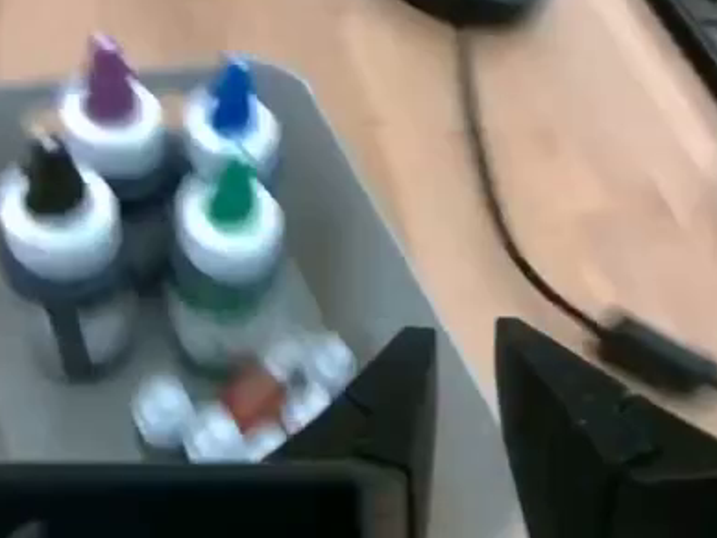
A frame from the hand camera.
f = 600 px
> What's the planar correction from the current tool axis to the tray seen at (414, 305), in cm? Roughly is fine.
The alignment correction needed for the tray seen at (414, 305) in the gripper frame is 1 centimetre left and 4 centimetres down.
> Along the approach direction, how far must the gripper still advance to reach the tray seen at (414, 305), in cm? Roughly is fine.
The along-axis distance from the fingertips to the tray seen at (414, 305) works out to 9 centimetres.
